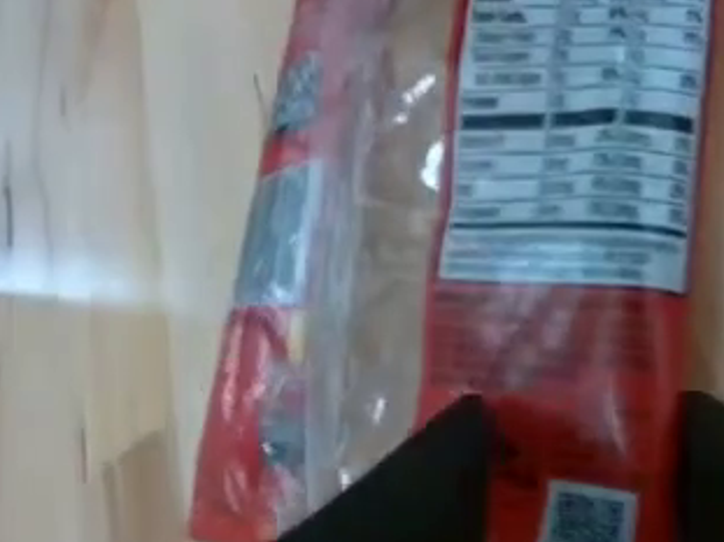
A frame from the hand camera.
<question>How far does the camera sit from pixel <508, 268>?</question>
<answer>3.9 inches</answer>
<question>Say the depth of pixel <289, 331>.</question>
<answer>5.0 inches</answer>
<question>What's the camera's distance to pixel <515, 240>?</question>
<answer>3.9 inches</answer>
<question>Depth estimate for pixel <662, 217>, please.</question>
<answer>3.5 inches</answer>
